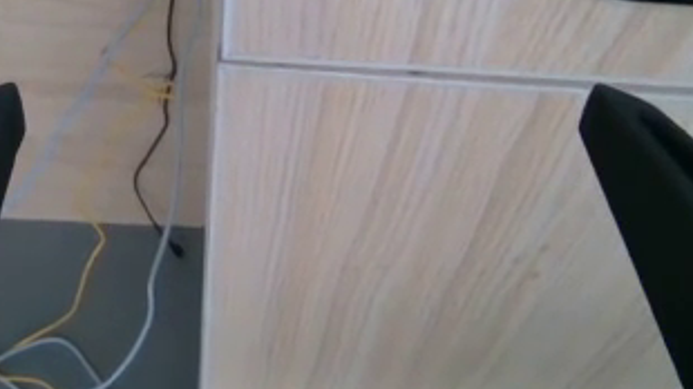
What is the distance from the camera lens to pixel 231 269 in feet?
1.630

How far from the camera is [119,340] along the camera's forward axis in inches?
46.41

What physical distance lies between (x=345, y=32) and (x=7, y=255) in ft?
3.496

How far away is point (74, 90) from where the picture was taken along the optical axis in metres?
1.061

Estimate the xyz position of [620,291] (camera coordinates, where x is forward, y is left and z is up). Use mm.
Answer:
(537, -179, -65)

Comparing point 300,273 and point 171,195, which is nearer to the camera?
point 300,273

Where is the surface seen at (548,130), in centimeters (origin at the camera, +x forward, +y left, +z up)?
(40.6, -10.3, 3.2)

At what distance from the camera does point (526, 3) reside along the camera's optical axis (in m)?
0.340

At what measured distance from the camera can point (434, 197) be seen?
44.6 centimetres

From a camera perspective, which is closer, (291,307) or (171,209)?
(291,307)

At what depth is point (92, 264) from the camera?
4.079ft

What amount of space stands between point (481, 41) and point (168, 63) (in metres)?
0.755

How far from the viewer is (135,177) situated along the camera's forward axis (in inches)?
47.69

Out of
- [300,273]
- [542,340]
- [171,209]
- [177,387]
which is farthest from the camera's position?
[171,209]

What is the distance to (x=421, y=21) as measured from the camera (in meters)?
0.344

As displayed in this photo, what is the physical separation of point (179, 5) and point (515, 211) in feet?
2.090

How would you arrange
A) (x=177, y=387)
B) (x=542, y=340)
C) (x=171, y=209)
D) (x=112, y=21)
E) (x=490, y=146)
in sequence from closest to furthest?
(x=490, y=146) → (x=542, y=340) → (x=112, y=21) → (x=177, y=387) → (x=171, y=209)

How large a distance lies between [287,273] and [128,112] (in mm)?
684

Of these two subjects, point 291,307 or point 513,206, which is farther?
point 291,307

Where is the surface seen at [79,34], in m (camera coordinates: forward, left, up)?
(0.988, 0.363, 0.214)

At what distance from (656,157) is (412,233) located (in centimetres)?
35.1

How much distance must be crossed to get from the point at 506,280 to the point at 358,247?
106mm

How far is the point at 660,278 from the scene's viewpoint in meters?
0.124
